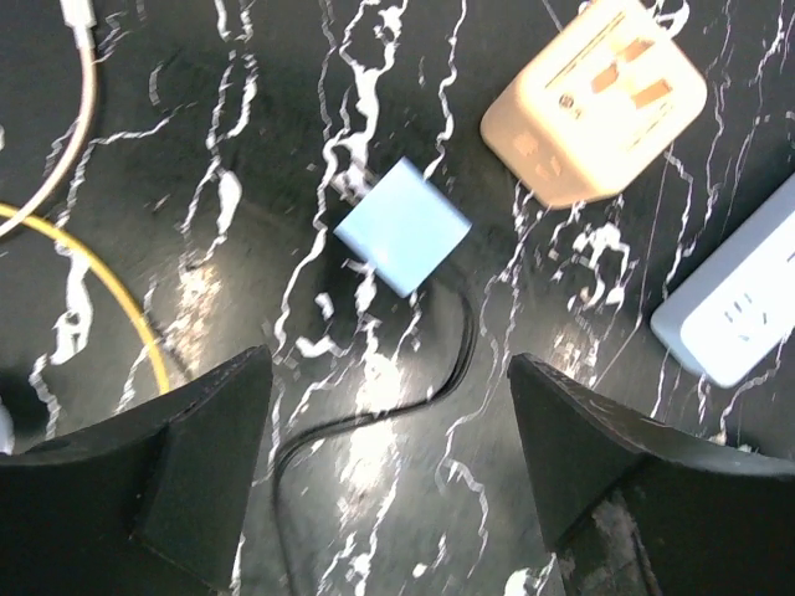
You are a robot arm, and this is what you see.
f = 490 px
<question>Lateral offset direction of the white power strip relative to the TCP: left or right?</question>
<answer>For the white power strip, it's right.</answer>
<question>Is the gripper going to be short of the tan cube even after moving 4.9 centimetres in the direction it points?</question>
<answer>yes</answer>
<question>How far forward of the tool tip is the white power strip, along the tool axis? Measure in centimetres.</question>
<answer>Looks like 6.2 centimetres.</answer>
<question>Find the left/right offset of the tan cube relative to the tips of the gripper. Measure in centimetres.</question>
<answer>For the tan cube: 7.7 centimetres right.</answer>
